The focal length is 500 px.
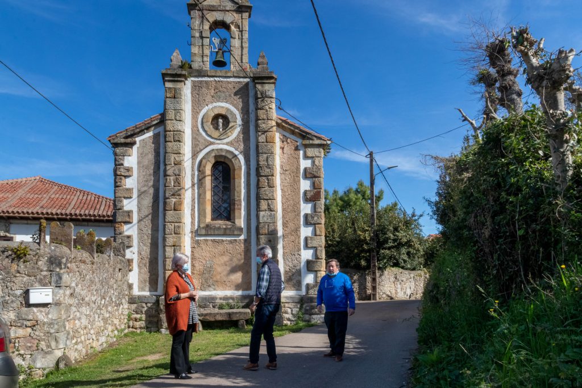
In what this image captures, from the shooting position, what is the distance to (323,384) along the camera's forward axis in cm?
620

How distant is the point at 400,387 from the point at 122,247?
8.33 metres

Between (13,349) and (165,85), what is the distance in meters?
7.50

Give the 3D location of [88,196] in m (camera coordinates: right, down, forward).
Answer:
(-10.41, 0.12, 25.61)

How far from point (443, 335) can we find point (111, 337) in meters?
7.19

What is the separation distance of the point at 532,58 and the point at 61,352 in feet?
26.6

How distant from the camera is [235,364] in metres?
7.39

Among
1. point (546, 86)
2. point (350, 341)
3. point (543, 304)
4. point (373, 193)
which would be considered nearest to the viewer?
point (543, 304)

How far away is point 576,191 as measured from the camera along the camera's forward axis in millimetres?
5816

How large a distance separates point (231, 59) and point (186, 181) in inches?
135

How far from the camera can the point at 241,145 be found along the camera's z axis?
1286 cm

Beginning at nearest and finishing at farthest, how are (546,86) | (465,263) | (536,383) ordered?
(536,383)
(546,86)
(465,263)

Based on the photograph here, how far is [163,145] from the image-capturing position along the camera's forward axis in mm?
12750

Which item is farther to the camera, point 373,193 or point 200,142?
point 373,193

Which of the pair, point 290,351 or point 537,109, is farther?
point 290,351

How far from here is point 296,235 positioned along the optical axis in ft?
41.4

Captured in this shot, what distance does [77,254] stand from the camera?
8.70 metres

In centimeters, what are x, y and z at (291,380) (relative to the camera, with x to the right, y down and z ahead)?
(0, 241, 640)

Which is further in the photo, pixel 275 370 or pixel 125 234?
pixel 125 234

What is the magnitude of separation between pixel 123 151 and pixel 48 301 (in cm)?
577

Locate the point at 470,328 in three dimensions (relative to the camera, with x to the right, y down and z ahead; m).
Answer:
(2.25, 1.68, 6.24)

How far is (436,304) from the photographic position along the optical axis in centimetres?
951

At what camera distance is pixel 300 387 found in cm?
608
